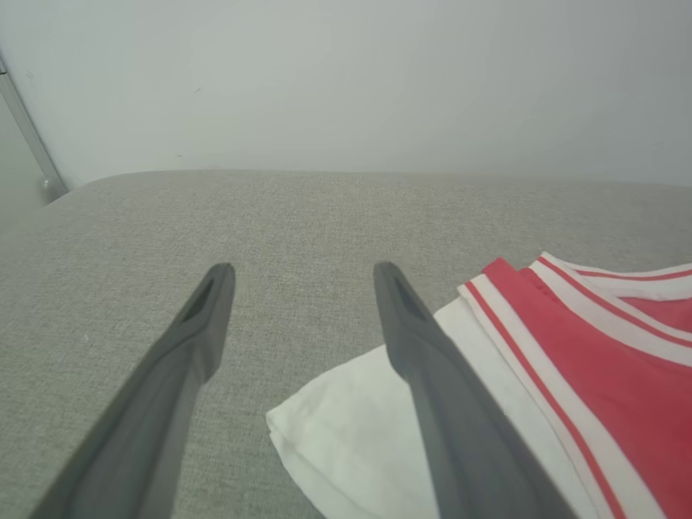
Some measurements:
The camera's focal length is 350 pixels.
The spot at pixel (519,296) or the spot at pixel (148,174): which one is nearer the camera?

Looking at the spot at pixel (519,296) and the spot at pixel (148,174), what sits nearer the lens is the spot at pixel (519,296).

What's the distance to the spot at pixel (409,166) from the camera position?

The depth of the spot at pixel (409,166) is 23.0 in.

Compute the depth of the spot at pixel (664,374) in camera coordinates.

The depth of the spot at pixel (664,374) is 7.0 in.

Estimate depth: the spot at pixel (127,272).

The range from the camera to the spot at pixel (127,272) is 9.6 in.

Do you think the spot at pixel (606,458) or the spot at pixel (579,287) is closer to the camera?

Between the spot at pixel (579,287) and the spot at pixel (606,458), the nearer to the camera turns out to be the spot at pixel (606,458).

